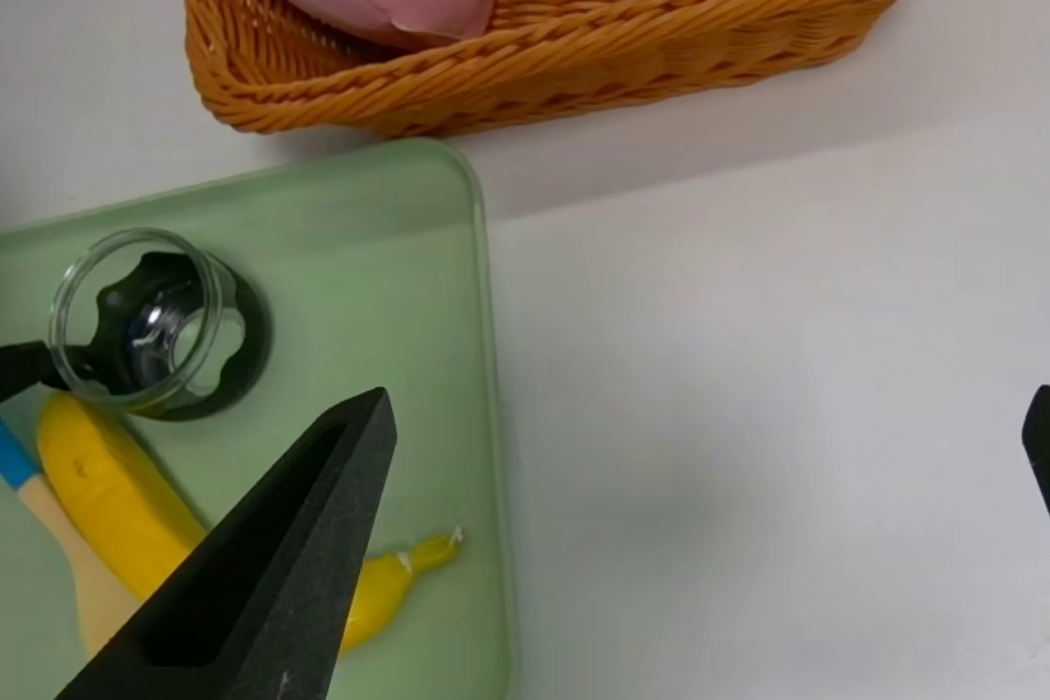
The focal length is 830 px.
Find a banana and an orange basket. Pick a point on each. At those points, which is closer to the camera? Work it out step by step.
Banana: pixel (132, 516), depth ≈ 33.5 cm
Orange basket: pixel (592, 46), depth ≈ 28.0 cm
Compare the depths: 28.0 < 33.5
Closer to the camera: orange basket
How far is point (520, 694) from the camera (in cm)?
32.8
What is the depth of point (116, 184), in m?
0.415
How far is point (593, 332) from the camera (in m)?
0.354
